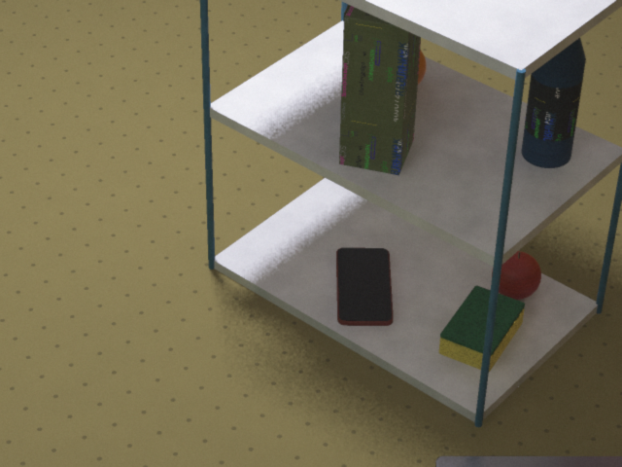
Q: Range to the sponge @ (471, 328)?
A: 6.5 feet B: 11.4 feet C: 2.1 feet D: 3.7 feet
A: A
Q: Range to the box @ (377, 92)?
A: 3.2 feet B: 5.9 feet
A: B
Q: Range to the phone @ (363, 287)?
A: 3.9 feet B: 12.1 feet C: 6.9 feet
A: C
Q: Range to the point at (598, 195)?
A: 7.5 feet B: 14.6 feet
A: A
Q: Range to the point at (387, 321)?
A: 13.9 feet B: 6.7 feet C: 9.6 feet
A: B
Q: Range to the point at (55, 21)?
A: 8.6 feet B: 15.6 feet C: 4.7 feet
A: A
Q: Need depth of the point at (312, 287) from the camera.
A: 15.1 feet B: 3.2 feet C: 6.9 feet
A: C
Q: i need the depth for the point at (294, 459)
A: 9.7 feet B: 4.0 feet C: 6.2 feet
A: C
